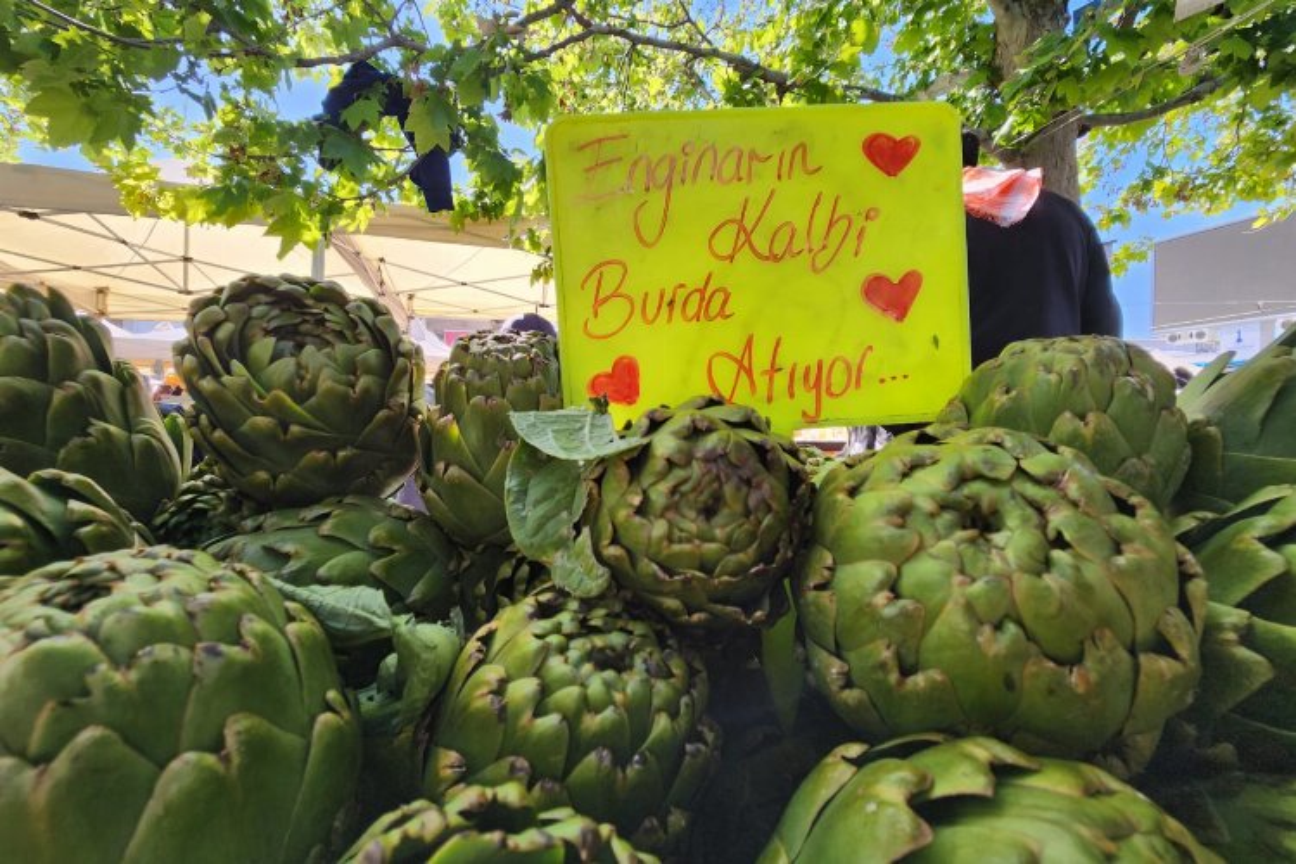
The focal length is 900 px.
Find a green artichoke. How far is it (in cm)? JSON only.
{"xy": [999, 598], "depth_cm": 29.5}
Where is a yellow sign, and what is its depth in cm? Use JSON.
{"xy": [764, 260], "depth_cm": 46.9}
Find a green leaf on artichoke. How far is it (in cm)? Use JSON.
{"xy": [572, 434], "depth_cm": 35.5}
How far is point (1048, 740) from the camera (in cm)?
29.4
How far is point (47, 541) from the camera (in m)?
0.325
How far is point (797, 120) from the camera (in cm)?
47.0
